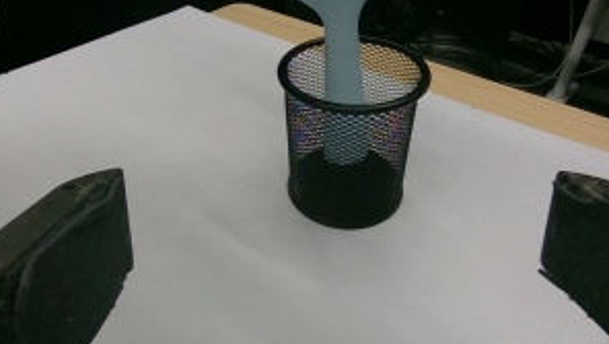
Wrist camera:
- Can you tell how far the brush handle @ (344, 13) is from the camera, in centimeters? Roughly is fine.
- 24 centimeters
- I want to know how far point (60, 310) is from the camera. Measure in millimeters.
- 64 millimeters
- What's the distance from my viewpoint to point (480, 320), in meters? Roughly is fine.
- 0.25 meters
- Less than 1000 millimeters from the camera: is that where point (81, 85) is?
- yes
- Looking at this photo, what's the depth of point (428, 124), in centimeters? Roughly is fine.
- 39 centimeters
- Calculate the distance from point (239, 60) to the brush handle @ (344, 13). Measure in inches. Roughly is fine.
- 10 inches
